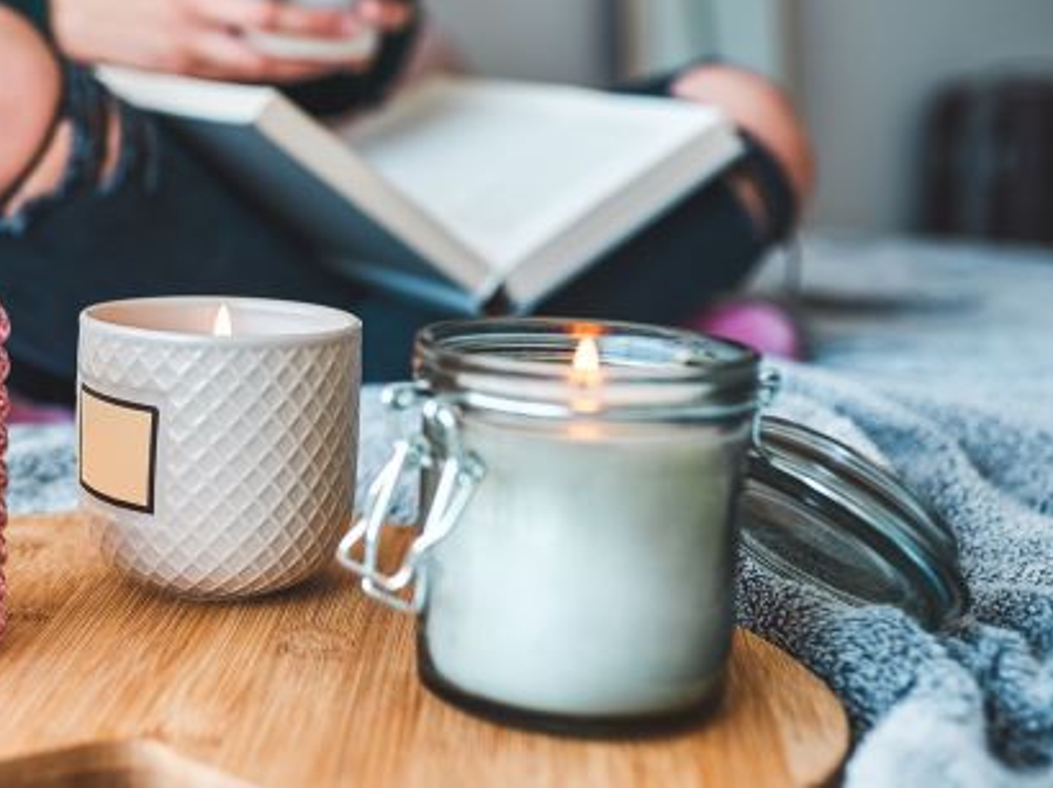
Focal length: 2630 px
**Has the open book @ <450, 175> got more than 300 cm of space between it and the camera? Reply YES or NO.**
NO

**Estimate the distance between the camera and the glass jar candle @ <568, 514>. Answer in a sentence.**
The depth is 64.6 cm.

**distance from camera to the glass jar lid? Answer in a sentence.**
It's 72.6 cm away.

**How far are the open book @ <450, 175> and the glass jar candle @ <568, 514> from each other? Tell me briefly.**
About 64.1 cm apart.

